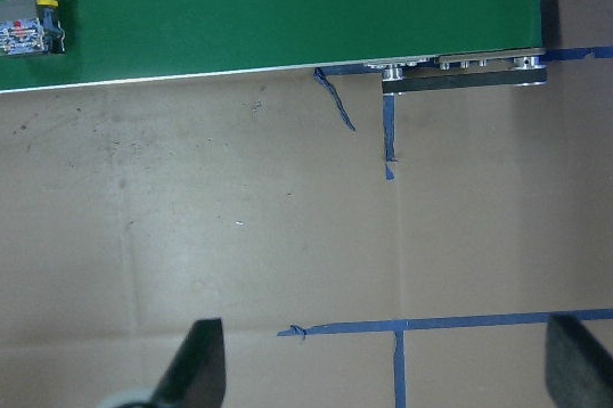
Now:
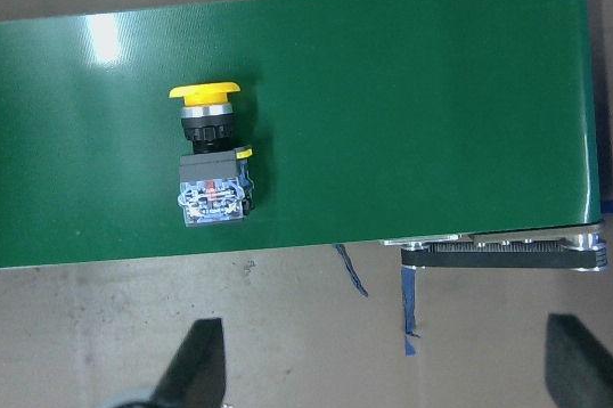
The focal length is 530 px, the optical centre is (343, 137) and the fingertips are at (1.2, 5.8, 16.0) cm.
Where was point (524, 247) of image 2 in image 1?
[480, 69]
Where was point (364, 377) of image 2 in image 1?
[351, 199]
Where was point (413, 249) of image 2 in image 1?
[391, 79]
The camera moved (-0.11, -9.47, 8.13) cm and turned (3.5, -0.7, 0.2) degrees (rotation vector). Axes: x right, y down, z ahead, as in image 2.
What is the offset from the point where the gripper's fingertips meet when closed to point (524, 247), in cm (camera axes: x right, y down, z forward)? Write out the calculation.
Same point in image 1: (480, 69)
Lens distortion: small
Corrected for the turn = (480, 69) rotated by (-3.5, 0.7, -0.2) degrees = (486, 101)
Disparity in y = 101 - 247 = -146 px
Pixels from centre = 101 - 137 = -36 px
Depth = (focal length × move down - pixels from centre × move ahead) / disparity = (530 × (-9.47) - (-36) × 8.13) / (-146) = (-5019.1 - (-292.68)) / (-146) = -4726.42 / (-146) = 32.4 cm
Right of the camera = (x - centre x) × depth / focal length = (524 - 343) × 32.4 / 530 = 11.1 cm
Down from the camera = (y - centre y) × depth / focal length = (247 - 137) × 32.4 / 530 = 6.7 cm
Offset = (right, down, depth) - fingertips = (11.1, 6.7, 32.4) - (1.2, 5.8, 16.0) = (9.9, 0.9, 16.4) cm
If I closed now, would that point be between the fingertips? no
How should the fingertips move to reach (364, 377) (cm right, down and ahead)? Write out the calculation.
Same point in image 1: (351, 199)
Lens distortion: small
Corrected for the turn = (351, 199) rotated by (-3.5, 0.7, -0.2) degrees = (358, 232)
Disparity in y = 232 - 377 = -145 px
Pixels from centre = 232 - 137 = 95 px
Depth = (focal length × move down - pixels from centre × move ahead) / disparity = (530 × (-9.47) - 95 × 8.13) / (-145) = (-5019.1 - 772.35) / (-145) = -5791.45 / (-145) = 39.9 cm
Right of the camera = (x - centre x) × depth / focal length = (364 - 343) × 39.9 / 530 = 1.6 cm
Down from the camera = (y - centre y) × depth / focal length = (377 - 137) × 39.9 / 530 = 18.1 cm
Offset = (right, down, depth) - fingertips = (1.6, 18.1, 39.9) - (1.2, 5.8, 16.0) = (0.4, 12.3, 23.9) cm
If I closed now, would that point be between the fingertips? no
